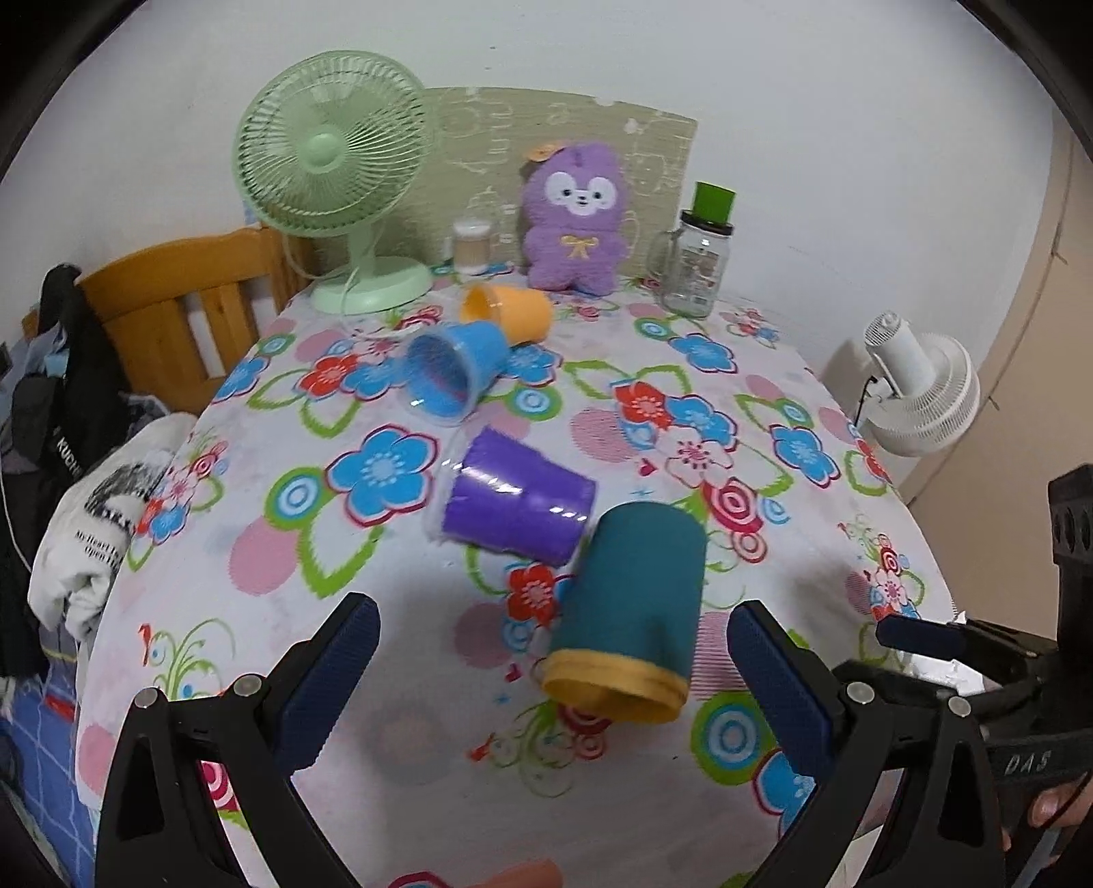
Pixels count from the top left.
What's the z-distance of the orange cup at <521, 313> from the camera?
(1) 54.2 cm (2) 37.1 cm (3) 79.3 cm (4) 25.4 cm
2
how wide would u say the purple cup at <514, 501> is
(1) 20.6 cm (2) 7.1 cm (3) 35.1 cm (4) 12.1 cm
2
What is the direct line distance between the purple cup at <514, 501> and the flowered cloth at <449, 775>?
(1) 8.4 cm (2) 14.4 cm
2
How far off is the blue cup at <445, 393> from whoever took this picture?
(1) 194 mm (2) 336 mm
2
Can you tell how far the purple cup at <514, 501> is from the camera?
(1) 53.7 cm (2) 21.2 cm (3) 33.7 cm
2
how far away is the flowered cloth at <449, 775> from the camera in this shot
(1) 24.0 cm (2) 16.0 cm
2
